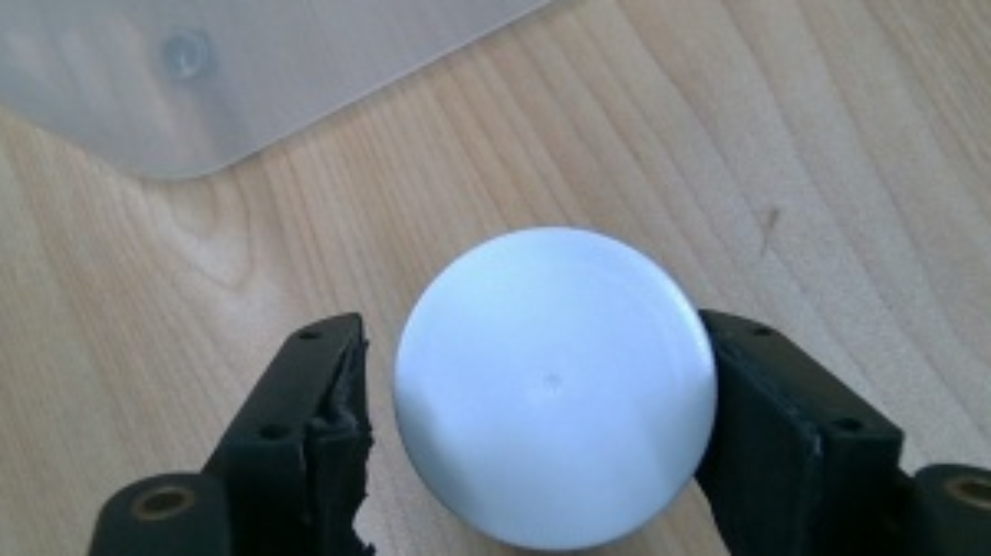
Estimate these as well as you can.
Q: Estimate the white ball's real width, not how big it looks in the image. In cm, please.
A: Approx. 3.7cm.
